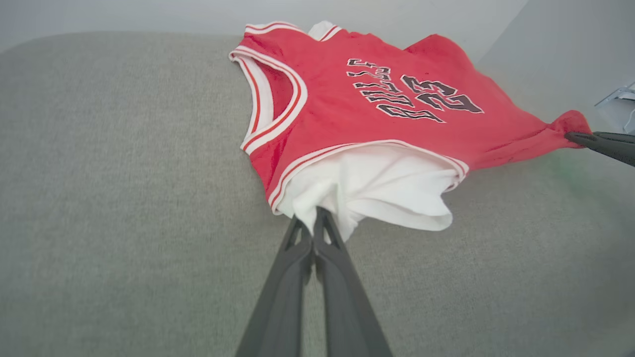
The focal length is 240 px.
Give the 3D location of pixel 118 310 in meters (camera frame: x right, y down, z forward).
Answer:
(-0.140, 0.099, 0.166)

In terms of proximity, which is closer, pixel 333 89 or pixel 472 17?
pixel 333 89

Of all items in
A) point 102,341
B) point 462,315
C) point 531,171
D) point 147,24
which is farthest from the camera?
point 147,24

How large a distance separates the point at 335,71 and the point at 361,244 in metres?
0.22

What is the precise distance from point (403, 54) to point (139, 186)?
0.39 m

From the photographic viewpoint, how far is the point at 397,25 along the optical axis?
0.57m

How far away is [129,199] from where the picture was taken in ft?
0.66

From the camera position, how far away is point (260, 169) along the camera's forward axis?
227 millimetres

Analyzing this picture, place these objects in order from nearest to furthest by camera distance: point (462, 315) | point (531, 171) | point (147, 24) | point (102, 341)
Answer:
point (102, 341) < point (462, 315) < point (531, 171) < point (147, 24)

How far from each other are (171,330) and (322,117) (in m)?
0.21

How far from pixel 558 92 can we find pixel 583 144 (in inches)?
12.45

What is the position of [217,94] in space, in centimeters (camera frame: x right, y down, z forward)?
(-11.2, -8.7, 27.6)

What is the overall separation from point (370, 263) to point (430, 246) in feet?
0.21

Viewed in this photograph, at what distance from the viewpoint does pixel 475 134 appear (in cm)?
29.1

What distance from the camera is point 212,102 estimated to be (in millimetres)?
268

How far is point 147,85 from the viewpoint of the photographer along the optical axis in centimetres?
26.8

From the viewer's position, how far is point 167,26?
46.7cm

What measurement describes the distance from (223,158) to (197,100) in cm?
8.4

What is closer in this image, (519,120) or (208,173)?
(208,173)

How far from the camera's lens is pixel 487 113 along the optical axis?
326 millimetres

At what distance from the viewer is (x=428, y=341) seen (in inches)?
7.98

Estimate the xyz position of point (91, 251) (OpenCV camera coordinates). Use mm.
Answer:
(-170, 61, 178)
